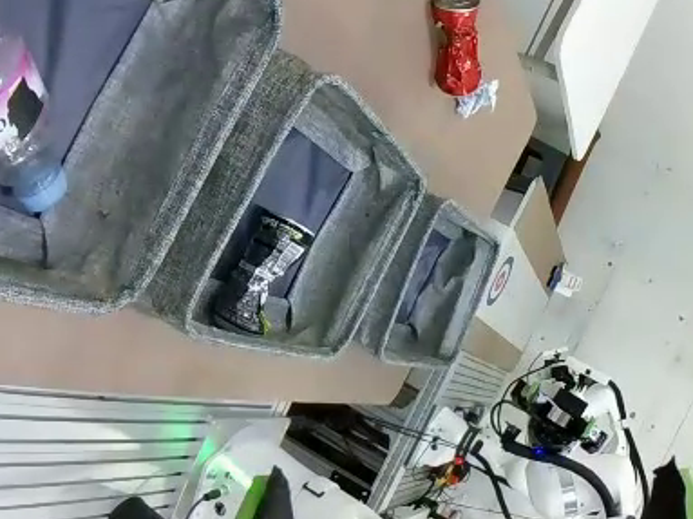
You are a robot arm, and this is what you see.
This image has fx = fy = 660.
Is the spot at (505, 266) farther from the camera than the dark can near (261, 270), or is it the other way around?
The spot at (505, 266), it's more distant.
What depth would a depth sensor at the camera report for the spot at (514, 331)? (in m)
Around 2.58 meters.
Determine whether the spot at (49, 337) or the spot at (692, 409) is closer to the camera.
Going with the spot at (49, 337).
